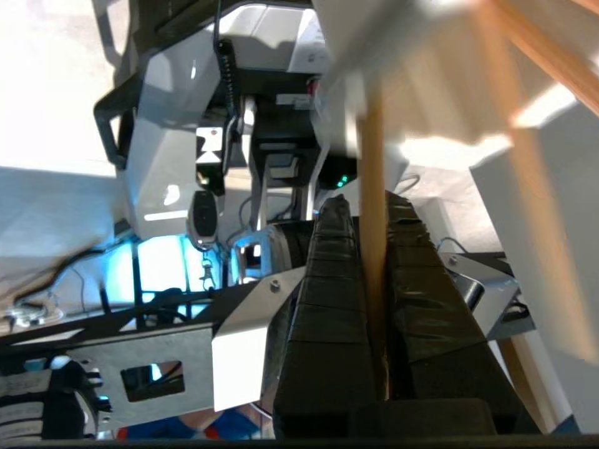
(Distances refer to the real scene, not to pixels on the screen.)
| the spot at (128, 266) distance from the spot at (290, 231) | 122.5 cm |
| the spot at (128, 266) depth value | 155.2 cm |
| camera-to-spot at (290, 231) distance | 51.1 cm |
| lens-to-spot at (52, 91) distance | 81.6 cm |
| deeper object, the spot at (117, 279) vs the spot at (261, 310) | the spot at (117, 279) |
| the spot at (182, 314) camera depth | 37.7 cm |
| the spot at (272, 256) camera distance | 52.1 cm |
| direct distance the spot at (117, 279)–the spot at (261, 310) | 142.2 cm |
